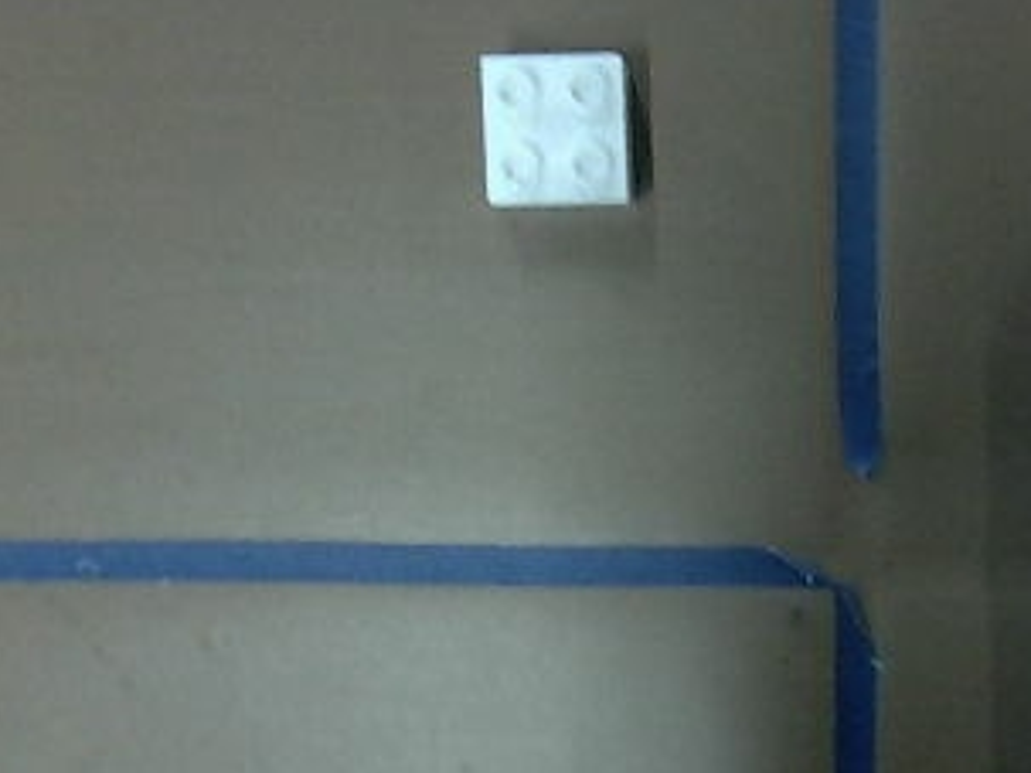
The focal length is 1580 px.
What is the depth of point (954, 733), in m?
0.39
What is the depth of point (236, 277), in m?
0.38
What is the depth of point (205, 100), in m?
0.37
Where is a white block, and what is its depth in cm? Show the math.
Pixel: (556, 107)
Edges: (553, 57), (559, 206)
Apparent size = √((559 − 553)² + (206 − 57)²) = 149 px
Real size ≈ 3.3 cm
Distance = focal length × real size ÷ apparent size = 1580 × 3.3 ÷ 149 = 35.0 cm
